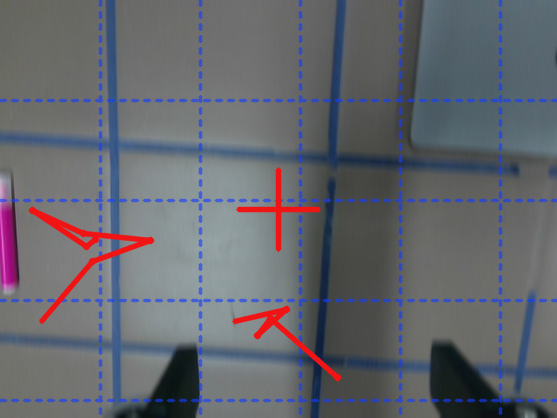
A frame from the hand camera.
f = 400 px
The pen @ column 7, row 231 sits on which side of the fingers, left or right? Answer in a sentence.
Aligning the TCP with the pen @ column 7, row 231 requires a shift to the left.
